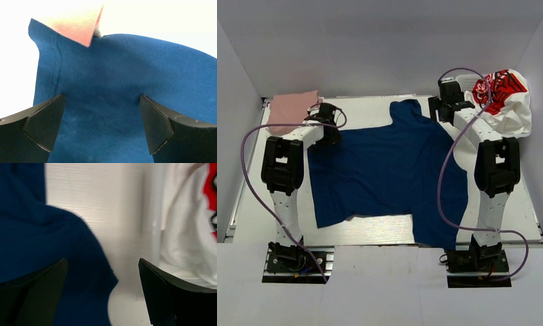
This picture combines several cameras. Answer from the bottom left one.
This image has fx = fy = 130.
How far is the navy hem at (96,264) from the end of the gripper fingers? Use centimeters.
11 centimeters
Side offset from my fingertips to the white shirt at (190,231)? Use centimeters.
Right: 12 centimeters
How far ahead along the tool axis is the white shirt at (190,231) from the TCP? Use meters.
0.05 meters
